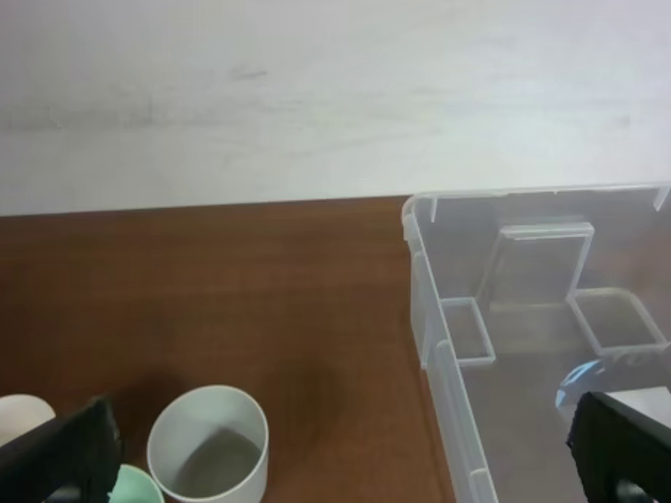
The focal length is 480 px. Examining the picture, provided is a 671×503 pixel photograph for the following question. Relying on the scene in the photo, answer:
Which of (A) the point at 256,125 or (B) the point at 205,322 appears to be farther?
(A) the point at 256,125

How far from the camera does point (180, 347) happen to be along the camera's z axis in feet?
1.519

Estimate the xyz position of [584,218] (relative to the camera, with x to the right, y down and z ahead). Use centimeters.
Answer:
(22.7, -3.0, 42.5)

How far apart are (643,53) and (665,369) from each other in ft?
1.127

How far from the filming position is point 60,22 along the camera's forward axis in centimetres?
46.2

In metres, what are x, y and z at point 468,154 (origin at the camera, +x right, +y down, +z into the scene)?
(0.167, -0.122, 0.591)

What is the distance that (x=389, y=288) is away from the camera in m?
0.513

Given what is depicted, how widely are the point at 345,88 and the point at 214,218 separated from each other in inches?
9.00

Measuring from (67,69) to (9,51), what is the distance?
0.053 m

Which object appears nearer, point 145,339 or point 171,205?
point 145,339

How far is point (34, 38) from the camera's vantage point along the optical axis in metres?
0.471

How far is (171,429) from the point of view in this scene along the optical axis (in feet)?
1.087

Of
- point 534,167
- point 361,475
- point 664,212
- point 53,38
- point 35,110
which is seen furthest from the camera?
point 534,167

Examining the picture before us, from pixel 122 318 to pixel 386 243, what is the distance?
0.981ft

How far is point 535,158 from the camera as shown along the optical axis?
0.602 meters

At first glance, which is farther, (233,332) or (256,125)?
(256,125)

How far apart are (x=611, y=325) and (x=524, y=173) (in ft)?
0.773

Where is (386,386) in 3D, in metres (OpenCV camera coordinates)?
(0.047, 0.123, 0.428)

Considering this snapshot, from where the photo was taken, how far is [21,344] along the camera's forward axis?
470 mm

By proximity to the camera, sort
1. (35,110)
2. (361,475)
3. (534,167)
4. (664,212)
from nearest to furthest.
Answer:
(361,475) → (664,212) → (35,110) → (534,167)

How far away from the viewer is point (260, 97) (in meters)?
0.525

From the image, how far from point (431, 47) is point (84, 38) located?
351 millimetres

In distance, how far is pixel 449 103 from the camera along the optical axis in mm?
542
